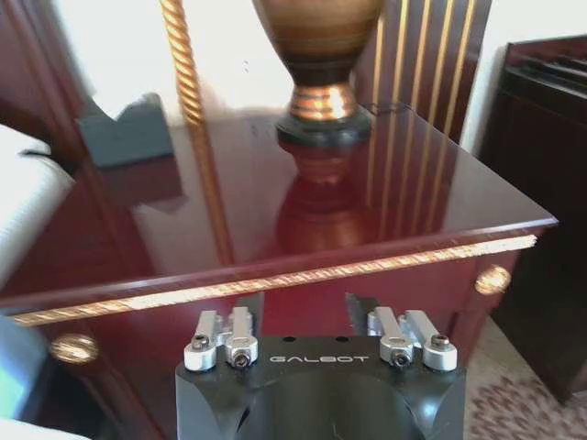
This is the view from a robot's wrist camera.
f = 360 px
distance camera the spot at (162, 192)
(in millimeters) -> The camera is 519 mm from the spot at (162, 192).
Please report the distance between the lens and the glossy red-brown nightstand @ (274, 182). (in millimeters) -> It's 526 mm away.
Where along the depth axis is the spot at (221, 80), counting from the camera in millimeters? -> It's 773 mm away.
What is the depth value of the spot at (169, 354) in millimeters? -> Roughly 462 mm.
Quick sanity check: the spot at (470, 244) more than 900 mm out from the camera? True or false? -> False
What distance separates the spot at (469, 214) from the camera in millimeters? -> Roughly 441 mm.
